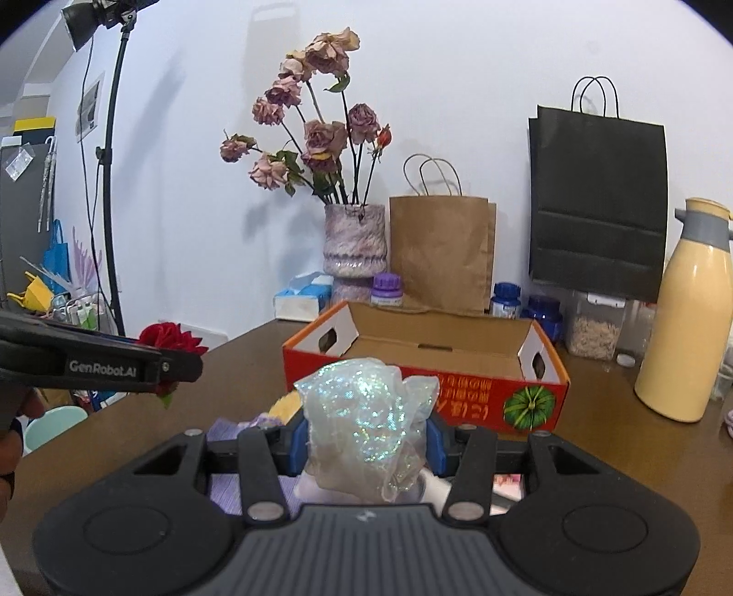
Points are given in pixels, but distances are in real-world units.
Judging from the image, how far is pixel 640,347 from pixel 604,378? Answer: 9.0 inches.
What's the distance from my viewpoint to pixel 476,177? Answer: 24.5 inches.
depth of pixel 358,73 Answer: 24.7 inches.
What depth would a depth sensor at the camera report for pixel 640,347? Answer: 22.3 inches.
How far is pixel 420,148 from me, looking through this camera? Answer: 25.4 inches.
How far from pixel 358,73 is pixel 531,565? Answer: 34.2 inches.
